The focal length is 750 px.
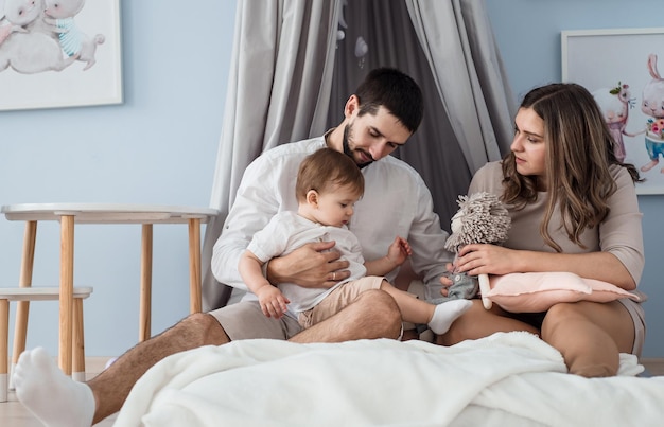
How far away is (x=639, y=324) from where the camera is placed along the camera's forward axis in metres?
1.93

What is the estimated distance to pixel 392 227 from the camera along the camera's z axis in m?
2.31

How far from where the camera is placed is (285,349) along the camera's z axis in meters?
1.47

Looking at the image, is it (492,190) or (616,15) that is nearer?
(492,190)

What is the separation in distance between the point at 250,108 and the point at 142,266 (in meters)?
0.76

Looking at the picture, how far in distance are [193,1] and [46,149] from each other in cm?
85

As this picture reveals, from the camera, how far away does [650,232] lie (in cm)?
276

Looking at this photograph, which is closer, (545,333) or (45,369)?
(45,369)

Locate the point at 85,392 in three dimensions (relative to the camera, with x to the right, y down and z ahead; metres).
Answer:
(-0.45, 0.33, 1.37)

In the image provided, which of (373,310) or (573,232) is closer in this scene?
(373,310)

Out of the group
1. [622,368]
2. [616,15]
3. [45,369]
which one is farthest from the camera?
[616,15]

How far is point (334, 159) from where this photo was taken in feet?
6.59

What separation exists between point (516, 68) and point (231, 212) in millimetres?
1244

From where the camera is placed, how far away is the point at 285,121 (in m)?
2.46

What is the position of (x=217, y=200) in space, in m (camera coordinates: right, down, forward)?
(-0.37, -0.04, 2.45)

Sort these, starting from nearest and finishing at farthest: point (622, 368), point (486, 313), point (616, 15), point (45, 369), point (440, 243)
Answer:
point (45, 369) < point (622, 368) < point (486, 313) < point (440, 243) < point (616, 15)

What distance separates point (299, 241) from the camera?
202 cm

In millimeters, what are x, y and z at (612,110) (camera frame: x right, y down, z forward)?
(1013, -372, 2721)

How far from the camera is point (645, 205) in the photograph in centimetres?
276

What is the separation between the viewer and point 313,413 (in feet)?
4.03

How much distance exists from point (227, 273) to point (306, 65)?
718 millimetres

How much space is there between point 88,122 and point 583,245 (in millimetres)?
2000

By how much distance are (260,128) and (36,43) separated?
121 cm
